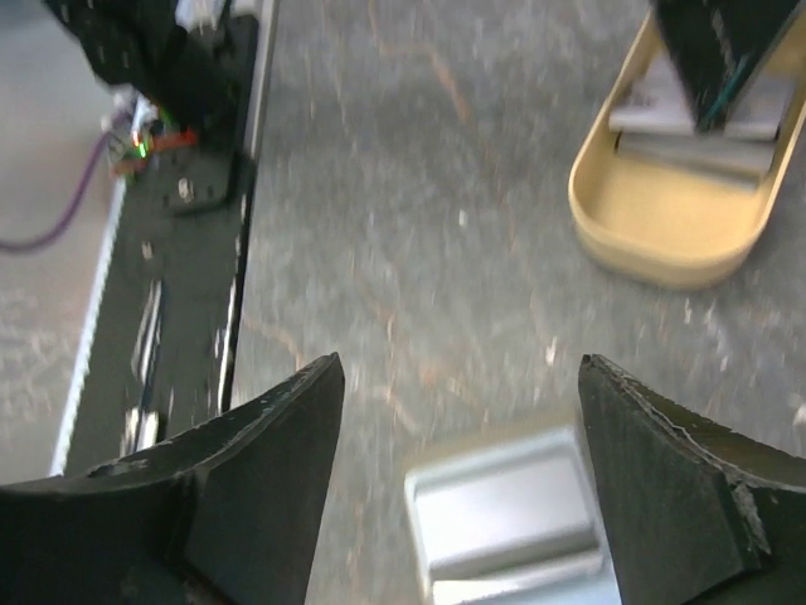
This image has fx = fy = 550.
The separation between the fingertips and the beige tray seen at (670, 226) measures 22 centimetres.
